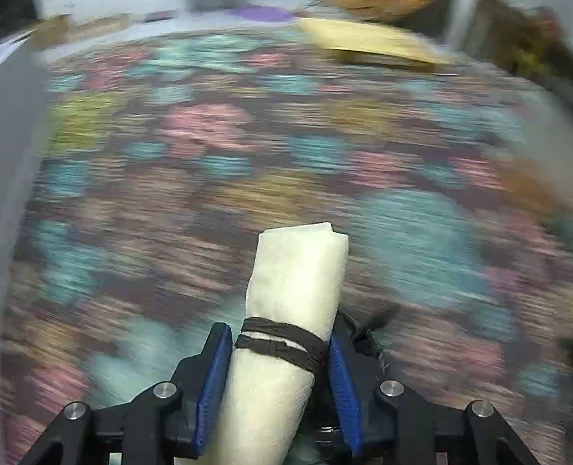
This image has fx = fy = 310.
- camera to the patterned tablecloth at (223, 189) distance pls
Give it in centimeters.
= 19.2
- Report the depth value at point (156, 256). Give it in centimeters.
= 16.1
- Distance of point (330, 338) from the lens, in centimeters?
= 10.4
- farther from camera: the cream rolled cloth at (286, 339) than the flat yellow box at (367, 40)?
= no
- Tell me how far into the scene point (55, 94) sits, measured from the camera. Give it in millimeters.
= 255
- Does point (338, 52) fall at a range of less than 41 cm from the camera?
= yes
